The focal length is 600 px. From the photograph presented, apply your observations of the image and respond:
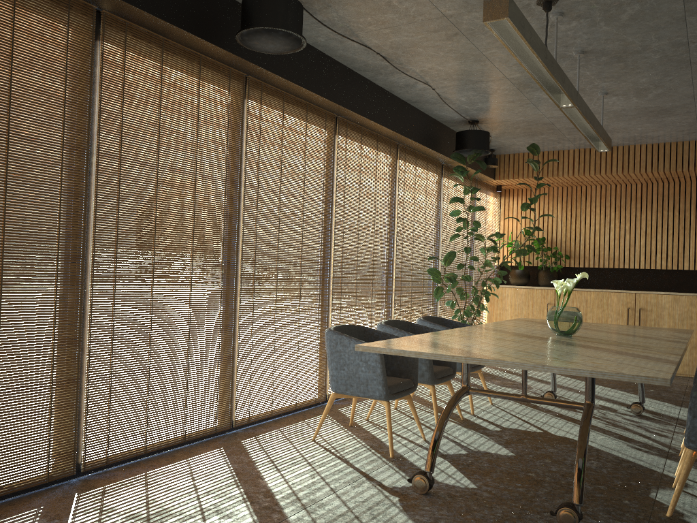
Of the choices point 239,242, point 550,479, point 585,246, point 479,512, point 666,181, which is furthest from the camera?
point 585,246

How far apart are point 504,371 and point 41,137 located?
7.27m

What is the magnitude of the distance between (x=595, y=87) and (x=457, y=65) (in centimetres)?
168

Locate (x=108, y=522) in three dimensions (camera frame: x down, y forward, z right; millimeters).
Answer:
(1411, 3262, -1297)

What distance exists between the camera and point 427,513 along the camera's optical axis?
354cm

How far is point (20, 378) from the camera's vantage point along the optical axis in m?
3.56

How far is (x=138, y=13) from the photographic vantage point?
401 cm

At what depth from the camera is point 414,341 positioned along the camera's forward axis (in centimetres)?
425

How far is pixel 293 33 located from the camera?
4.25 metres

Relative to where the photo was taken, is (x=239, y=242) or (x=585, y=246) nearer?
(x=239, y=242)

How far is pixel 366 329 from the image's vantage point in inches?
212

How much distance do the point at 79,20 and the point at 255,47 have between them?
121cm

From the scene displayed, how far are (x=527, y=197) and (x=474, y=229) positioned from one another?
3.20m

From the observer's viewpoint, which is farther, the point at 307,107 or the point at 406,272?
the point at 406,272

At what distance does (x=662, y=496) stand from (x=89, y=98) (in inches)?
180

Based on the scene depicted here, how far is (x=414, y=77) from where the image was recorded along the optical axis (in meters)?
6.41

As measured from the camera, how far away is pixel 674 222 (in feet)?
32.3

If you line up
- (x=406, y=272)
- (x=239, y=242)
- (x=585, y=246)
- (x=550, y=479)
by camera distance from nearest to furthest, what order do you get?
(x=550, y=479)
(x=239, y=242)
(x=406, y=272)
(x=585, y=246)

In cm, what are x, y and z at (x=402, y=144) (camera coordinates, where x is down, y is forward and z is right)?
(-150, 777, 70)

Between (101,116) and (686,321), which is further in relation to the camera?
(686,321)

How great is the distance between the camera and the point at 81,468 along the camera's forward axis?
13.0ft

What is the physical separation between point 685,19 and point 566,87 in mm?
1075

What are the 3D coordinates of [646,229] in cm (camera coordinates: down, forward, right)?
(-54, 1025, 506)
